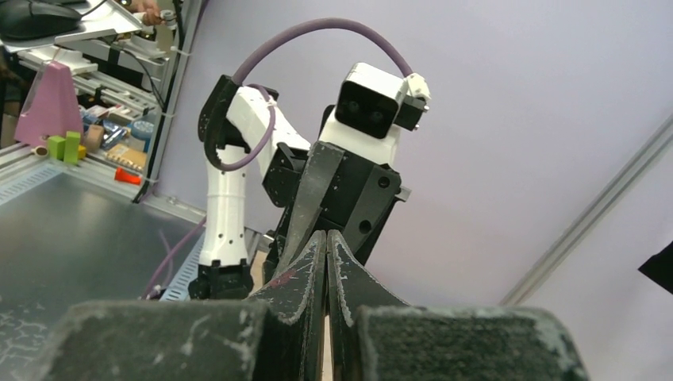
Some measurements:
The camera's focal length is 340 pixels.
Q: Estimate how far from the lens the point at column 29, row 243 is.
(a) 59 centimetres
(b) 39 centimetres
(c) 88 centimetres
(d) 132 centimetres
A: a
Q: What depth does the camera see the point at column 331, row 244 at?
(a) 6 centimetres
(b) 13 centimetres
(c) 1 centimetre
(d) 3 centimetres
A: b
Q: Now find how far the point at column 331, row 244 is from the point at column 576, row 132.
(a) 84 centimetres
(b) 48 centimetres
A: a
